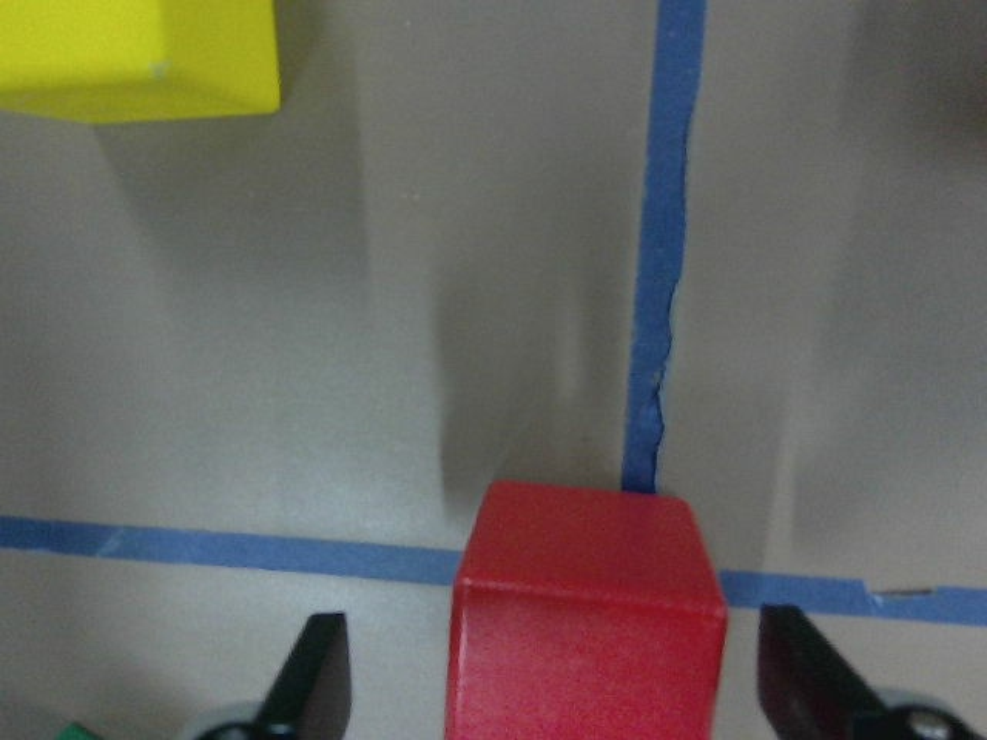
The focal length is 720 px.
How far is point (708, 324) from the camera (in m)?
0.162
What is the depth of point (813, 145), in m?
0.152
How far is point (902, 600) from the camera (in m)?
0.171
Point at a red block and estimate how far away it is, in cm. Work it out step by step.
Location: (591, 608)
Endpoints: (452, 609), (725, 624)
Size in the image = sqrt((725 - 452)^2 + (624 - 609)^2) = 273 px
Physical size: about 4.9 cm
Distance from the camera = focal length * physical size / size in the image = 720 * 4.9 / 273 = 12.9 cm
